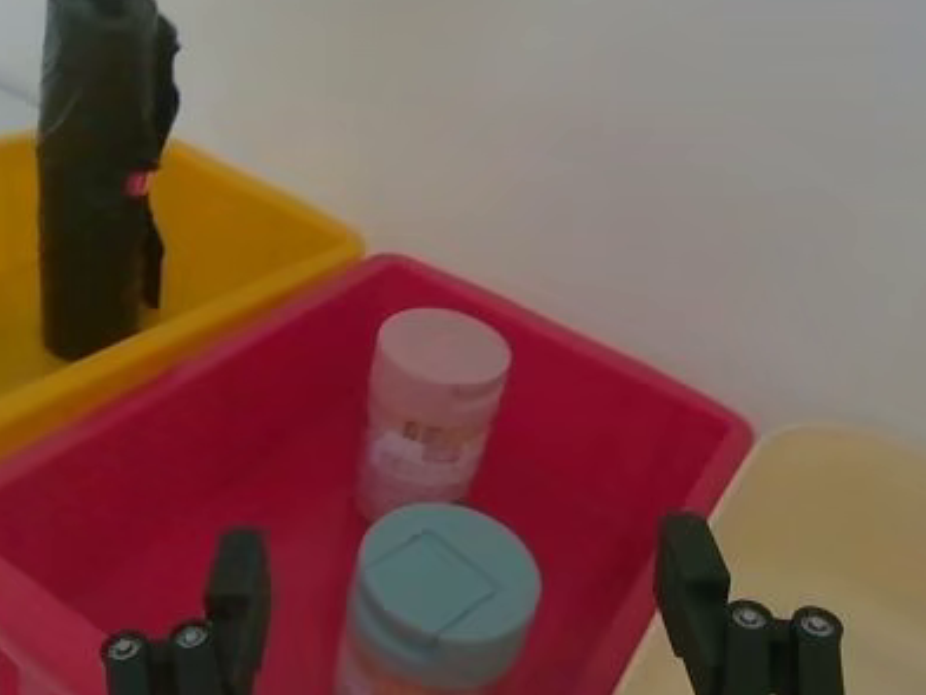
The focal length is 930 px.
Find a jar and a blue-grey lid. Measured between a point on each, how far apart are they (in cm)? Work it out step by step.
Jar: pixel (439, 368), depth ≈ 32.9 cm
Blue-grey lid: pixel (446, 592), depth ≈ 24.0 cm
Difference across the image ≈ 5.6 cm
Depth difference = 32.9 − 24.0 = 8.9 cm
Distance = √(difference across the image² + depth difference²) = √(5.6² + 8.9²) = 10.5 cm
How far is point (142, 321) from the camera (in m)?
0.453
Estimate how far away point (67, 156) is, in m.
0.366
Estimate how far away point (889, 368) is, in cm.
42.6
